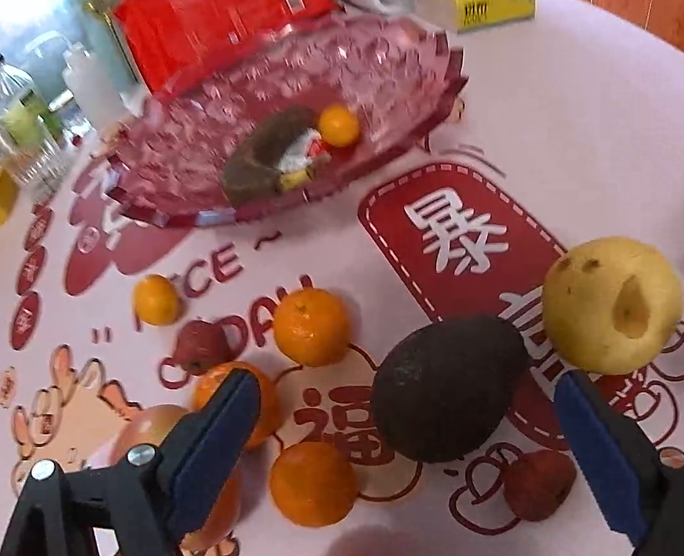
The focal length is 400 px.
- Estimate depth: the spot at (609, 62). (Unit: cm)
- About 32.2 cm
- Is the spot at (271, 253) located more distant from the camera compared to the spot at (527, 513)? Write 1 for yes and 0 for no.
- 1
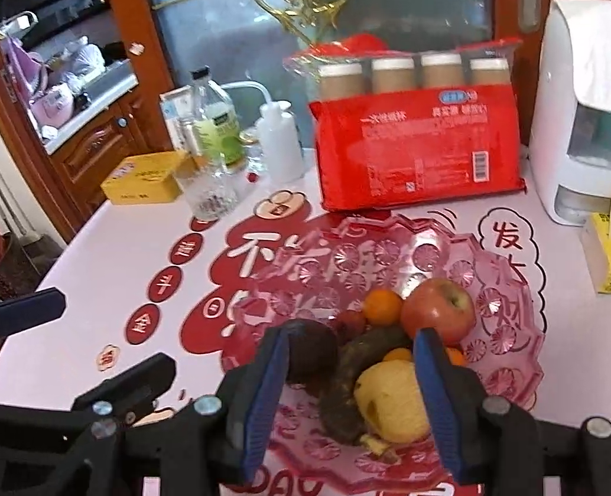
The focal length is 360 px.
- Estimate depth: the spot at (217, 16). (Unit: cm)
- About 53.8 cm
- Is the spot at (459, 189) located more distant from the camera compared to the spot at (595, 68)? Write 1 for yes and 0 for no.
- 1
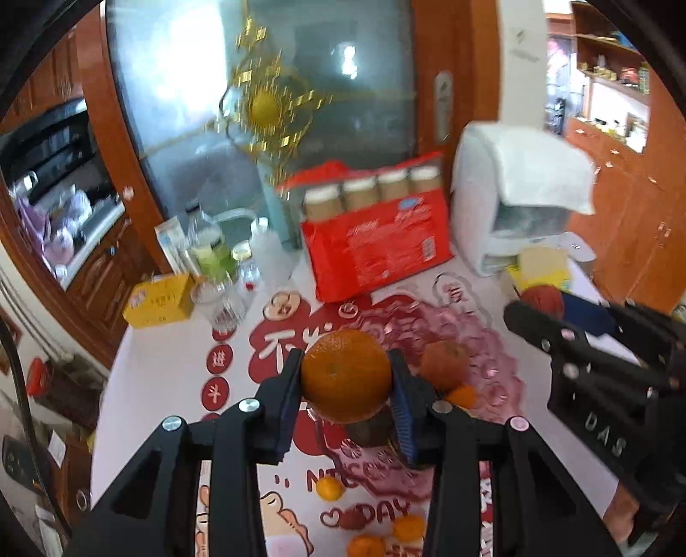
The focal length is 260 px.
- Estimate depth: the spot at (241, 378). (Unit: cm)
- About 39.2 cm
- Is the spot at (473, 300) located more distant from the camera compared to the spot at (304, 390)? Write 1 for yes and 0 for no.
- 1
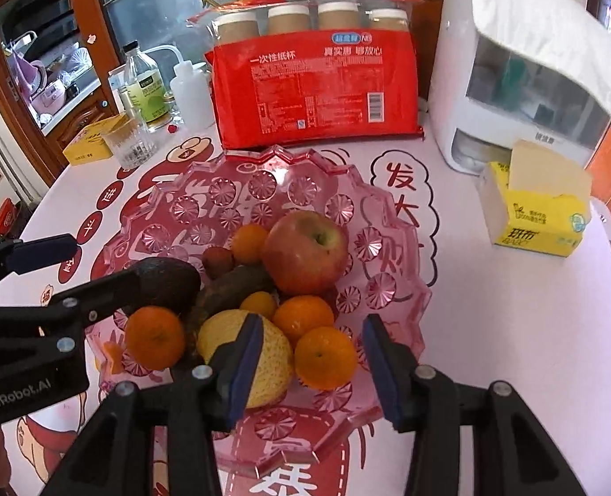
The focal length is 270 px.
- Estimate depth: the spot at (433, 173). (Unit: cm)
- About 32.0 cm
- Is the spot at (427, 156) located more distant from the camera compared to the spot at (282, 83)? Write 1 for yes and 0 for no.
- 1
